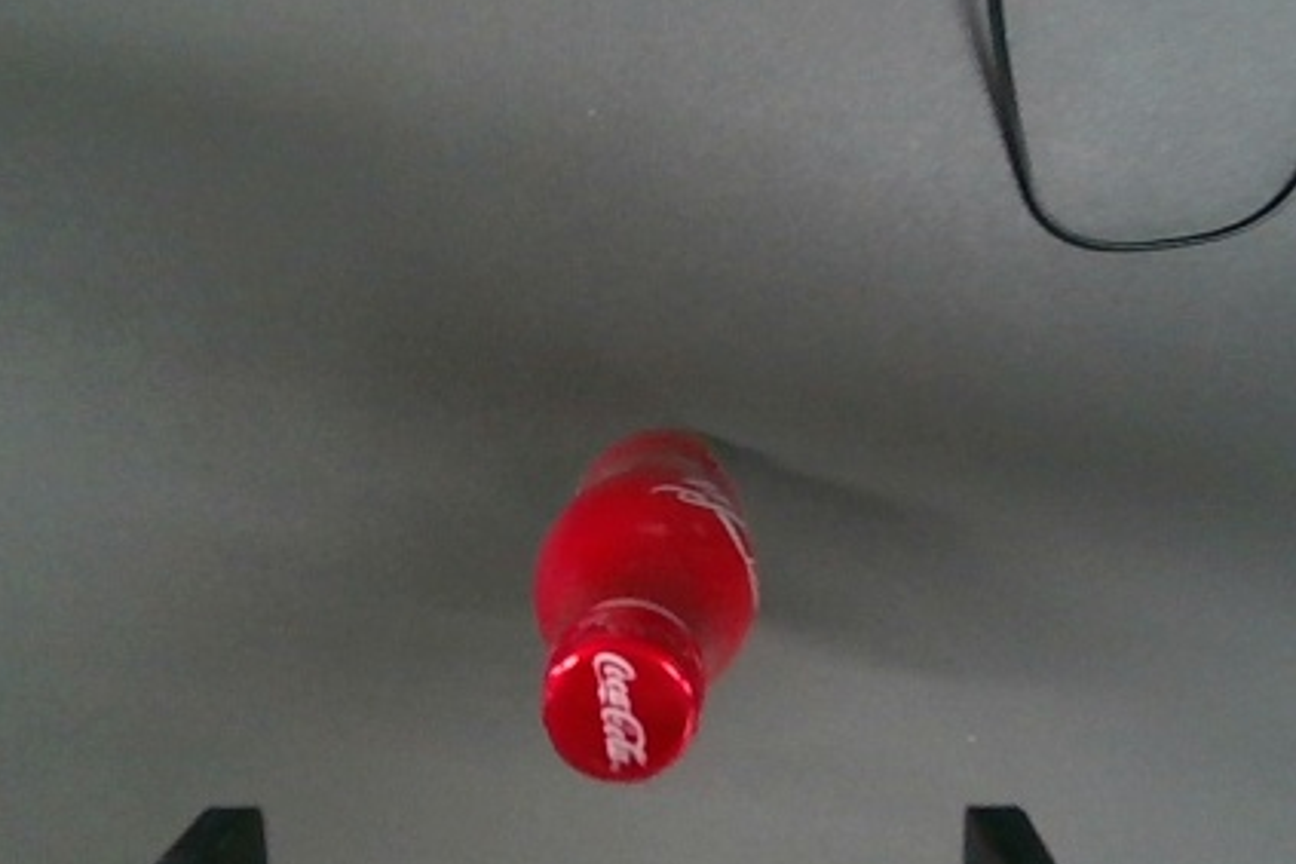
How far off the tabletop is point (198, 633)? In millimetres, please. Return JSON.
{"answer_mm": 0}

